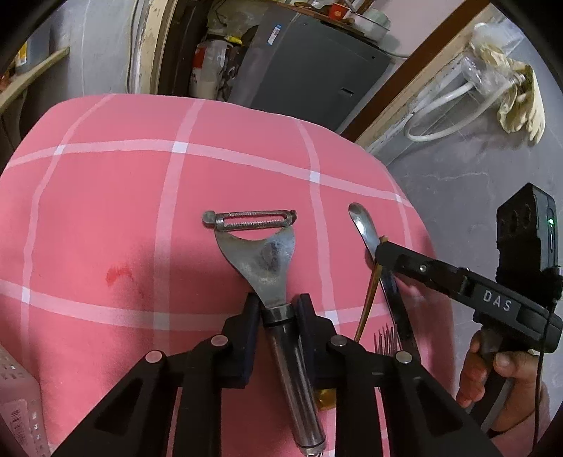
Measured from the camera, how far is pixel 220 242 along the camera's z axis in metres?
0.119

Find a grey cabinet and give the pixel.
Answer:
(310,70)

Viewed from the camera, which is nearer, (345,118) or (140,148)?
(140,148)

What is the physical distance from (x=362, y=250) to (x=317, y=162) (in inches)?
3.17

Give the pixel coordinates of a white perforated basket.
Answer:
[18,404]

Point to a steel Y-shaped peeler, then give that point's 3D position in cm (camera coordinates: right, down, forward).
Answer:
(260, 260), at (-1.0, 0.9, 12.3)

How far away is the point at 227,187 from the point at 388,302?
5.78 inches

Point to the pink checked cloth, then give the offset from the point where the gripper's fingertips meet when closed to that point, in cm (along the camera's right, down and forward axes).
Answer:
(106,211), offset (-10.0, -5.5, -3.4)

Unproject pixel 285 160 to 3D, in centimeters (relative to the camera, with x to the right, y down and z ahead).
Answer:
(0.6, -6.4, 15.7)

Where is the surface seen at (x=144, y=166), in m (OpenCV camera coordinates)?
(-0.083, -0.049, 0.111)

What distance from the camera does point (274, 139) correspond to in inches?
6.42

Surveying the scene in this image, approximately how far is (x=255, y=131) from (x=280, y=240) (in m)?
0.096

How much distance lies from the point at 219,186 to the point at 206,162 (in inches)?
0.79

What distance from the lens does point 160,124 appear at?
125mm

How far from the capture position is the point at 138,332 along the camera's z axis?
9.0 cm

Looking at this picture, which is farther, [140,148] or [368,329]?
[368,329]

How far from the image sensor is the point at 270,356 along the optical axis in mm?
111

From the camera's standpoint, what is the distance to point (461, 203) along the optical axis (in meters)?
0.447

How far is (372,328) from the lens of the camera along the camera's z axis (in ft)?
0.459

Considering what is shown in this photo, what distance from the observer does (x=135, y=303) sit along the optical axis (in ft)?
0.308

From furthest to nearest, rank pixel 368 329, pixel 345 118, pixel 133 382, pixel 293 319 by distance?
1. pixel 345 118
2. pixel 368 329
3. pixel 293 319
4. pixel 133 382
